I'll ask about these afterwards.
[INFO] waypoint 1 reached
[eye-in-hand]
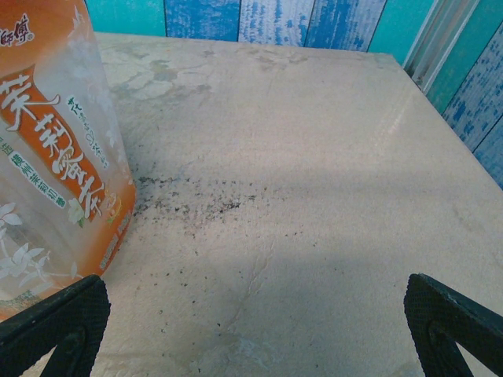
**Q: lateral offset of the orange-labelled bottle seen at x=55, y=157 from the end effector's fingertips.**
0.079 m to the left, roughly.

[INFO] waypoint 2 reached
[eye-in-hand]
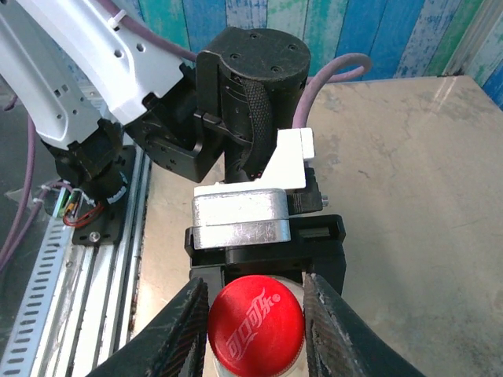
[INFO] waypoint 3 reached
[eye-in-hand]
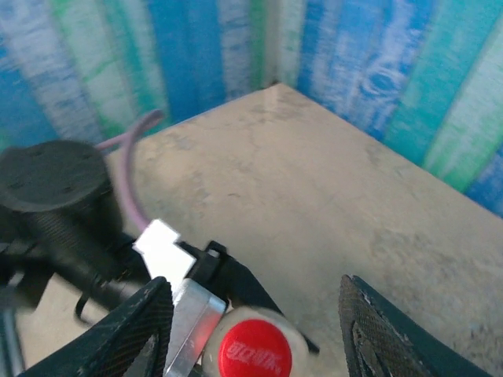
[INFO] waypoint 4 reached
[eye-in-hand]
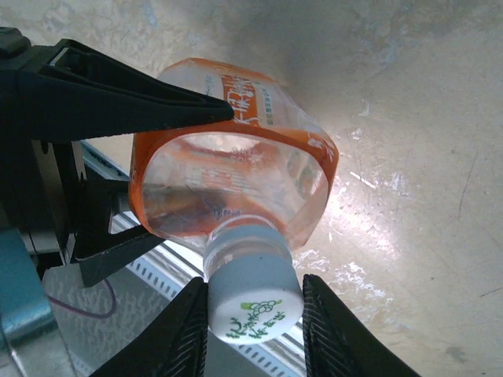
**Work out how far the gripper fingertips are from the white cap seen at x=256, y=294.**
Close to 0.012 m.

